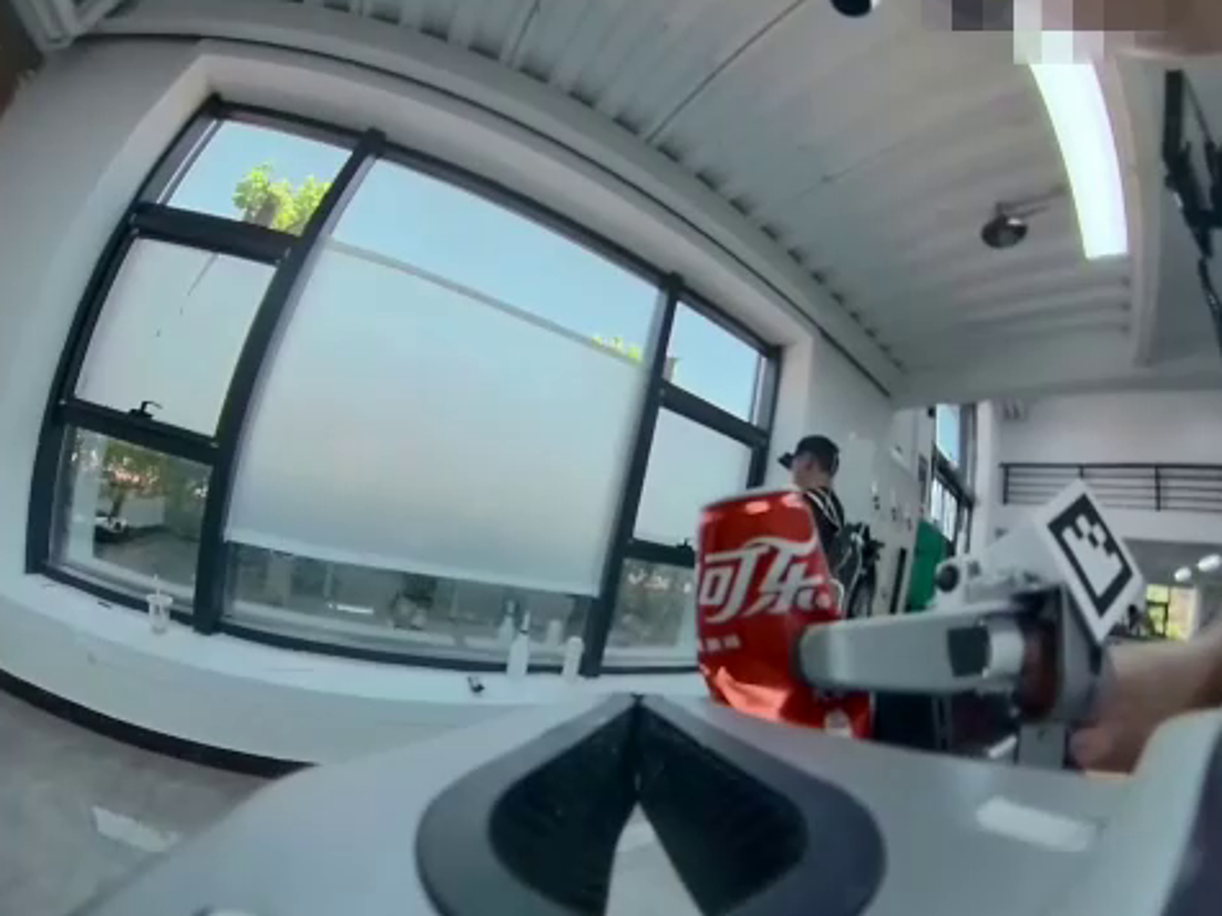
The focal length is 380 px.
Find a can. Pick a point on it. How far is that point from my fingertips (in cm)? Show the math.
Where the fingertips would meet: pixel (650, 682), depth ~ 11.0 cm
Can: pixel (775, 611), depth ~ 15.6 cm
Forward = object depth - fingertip depth = 15.6 - 11.0 = 4.6 cm
Right of the fingertips ~ 5.7 cm
Down from the fingertips ~ -0.8 cm
Distance = sqrt(forward**2 + right**2 + down**2) = sqrt(4.6**2 + 5.7**2 + (-0.8)**2) = 7.4 cm
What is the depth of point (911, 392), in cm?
243.4
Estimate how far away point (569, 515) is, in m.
1.719
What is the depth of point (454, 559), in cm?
148.2
